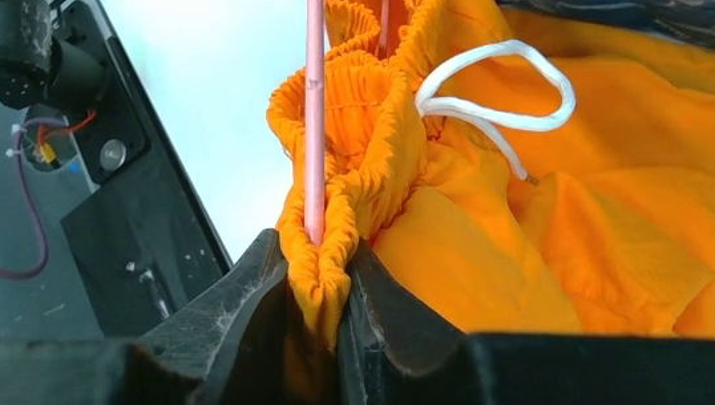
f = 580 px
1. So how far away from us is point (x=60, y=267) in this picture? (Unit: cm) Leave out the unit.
53.7
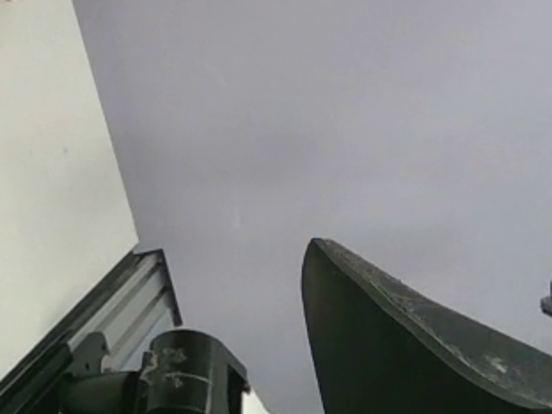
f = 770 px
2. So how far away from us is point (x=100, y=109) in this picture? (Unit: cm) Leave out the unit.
80.7
